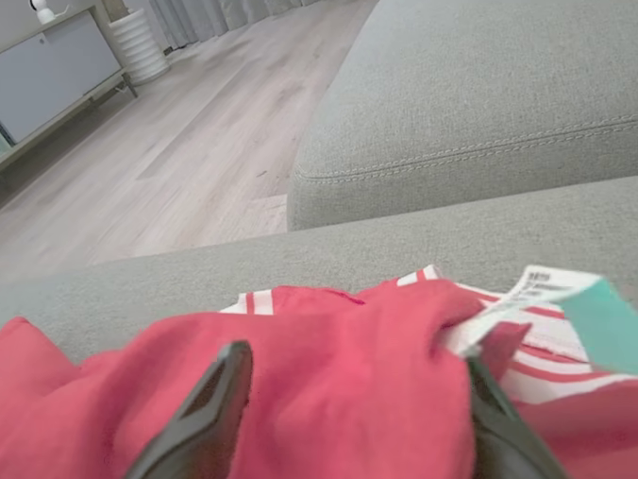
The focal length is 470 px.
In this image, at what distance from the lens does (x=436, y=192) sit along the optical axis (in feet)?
1.333

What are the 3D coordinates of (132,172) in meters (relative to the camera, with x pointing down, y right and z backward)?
(-0.238, -0.681, -1.792)

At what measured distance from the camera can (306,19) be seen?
116.08 inches

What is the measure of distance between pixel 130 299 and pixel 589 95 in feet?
1.210

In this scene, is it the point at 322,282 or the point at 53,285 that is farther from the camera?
the point at 53,285

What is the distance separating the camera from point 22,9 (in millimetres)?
2637

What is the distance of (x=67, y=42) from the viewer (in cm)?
247.7

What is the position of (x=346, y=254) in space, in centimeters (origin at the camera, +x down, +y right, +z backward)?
(0.9, 1.5, -25.9)

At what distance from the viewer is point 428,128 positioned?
422 mm

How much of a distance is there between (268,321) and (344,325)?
27mm

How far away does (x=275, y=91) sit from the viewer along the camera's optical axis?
1988 millimetres

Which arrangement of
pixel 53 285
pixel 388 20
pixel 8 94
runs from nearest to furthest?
pixel 53 285 → pixel 388 20 → pixel 8 94

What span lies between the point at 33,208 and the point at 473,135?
75.83 inches

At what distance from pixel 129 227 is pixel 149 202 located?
0.124 meters

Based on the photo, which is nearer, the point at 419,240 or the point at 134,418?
the point at 134,418

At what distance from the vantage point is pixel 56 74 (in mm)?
2372

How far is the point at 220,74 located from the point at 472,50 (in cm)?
230.2

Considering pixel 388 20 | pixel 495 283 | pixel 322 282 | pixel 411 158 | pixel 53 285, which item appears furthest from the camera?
pixel 388 20

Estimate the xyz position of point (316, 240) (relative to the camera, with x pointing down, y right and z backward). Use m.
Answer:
(0.001, -0.001, -0.292)

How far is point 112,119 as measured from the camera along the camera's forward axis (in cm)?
261.5

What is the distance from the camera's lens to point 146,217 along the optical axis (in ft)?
4.630

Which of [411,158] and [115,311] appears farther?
[411,158]

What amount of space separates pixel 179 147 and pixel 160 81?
1344 mm
